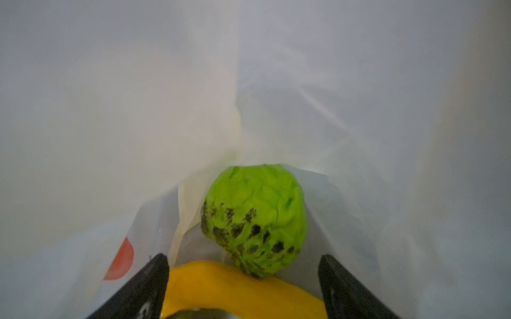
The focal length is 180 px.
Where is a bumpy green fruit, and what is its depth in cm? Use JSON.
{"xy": [257, 215], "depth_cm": 11.1}
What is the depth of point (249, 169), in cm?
13.2
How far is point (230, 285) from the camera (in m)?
0.12
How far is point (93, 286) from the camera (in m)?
0.17
